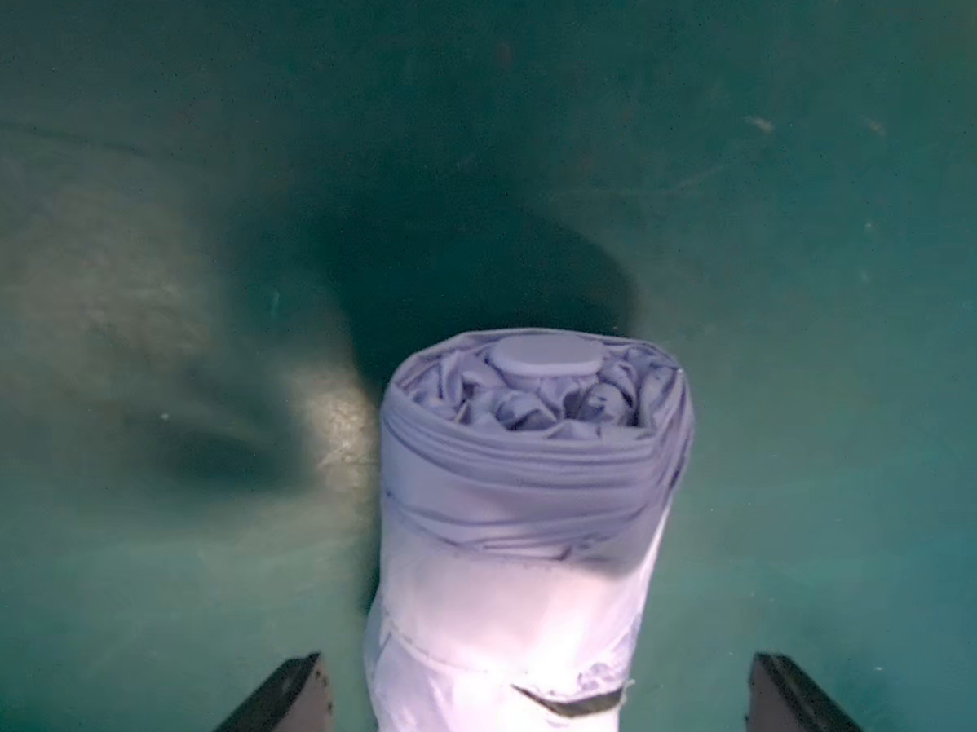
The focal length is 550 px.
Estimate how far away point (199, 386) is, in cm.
10.1
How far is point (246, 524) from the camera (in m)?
0.116
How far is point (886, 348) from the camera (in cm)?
15.7
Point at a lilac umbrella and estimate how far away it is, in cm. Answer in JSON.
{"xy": [520, 545], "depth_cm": 9.1}
